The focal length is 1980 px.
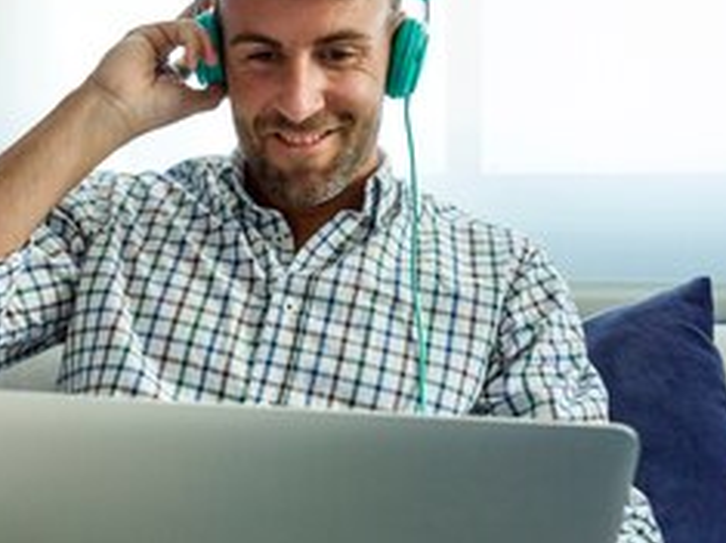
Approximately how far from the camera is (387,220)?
1.67 metres

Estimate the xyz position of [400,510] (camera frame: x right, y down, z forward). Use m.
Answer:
(0.02, 0.11, 0.93)

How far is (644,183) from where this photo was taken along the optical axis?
2418 mm

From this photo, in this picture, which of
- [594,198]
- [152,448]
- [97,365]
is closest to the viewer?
[152,448]

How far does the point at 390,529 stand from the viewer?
3.08 feet

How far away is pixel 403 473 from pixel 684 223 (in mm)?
1535

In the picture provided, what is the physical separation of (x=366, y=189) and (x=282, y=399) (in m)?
0.22

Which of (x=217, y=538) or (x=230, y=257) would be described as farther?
(x=230, y=257)

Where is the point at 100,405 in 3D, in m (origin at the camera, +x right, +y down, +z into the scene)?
(-0.12, 0.06, 0.92)

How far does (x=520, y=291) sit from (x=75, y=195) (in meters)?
0.38

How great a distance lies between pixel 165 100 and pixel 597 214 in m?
0.93

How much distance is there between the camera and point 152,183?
169cm

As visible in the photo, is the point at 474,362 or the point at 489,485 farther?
the point at 474,362

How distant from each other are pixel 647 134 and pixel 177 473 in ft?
5.19

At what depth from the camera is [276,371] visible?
158 centimetres

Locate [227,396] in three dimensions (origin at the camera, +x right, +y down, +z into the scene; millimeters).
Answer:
(-108, 100, 1574)

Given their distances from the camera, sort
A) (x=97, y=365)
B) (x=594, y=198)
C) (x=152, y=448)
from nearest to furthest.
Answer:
(x=152, y=448) < (x=97, y=365) < (x=594, y=198)

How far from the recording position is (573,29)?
2.44 meters

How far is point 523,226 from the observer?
244cm

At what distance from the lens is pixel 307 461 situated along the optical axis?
92cm

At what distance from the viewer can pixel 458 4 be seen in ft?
8.06

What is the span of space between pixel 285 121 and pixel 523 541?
74 cm
